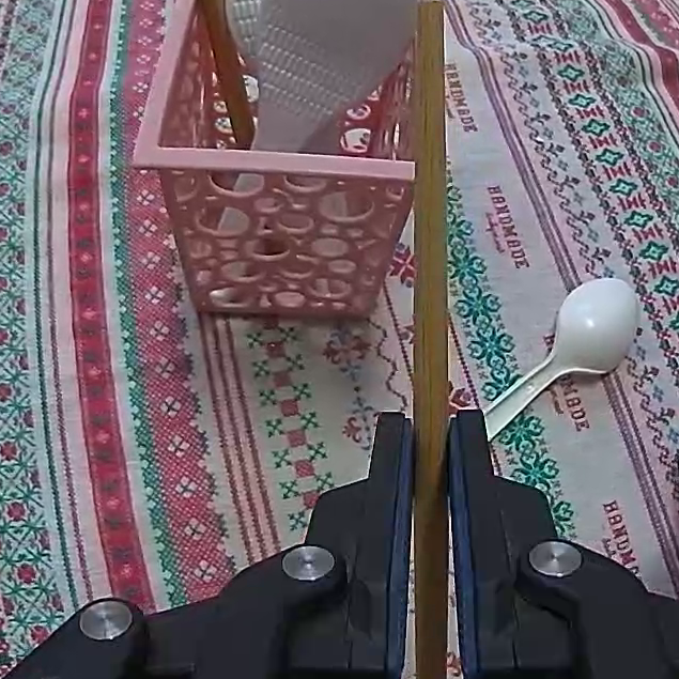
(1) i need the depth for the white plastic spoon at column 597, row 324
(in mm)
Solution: Roughly 255 mm from the viewpoint.
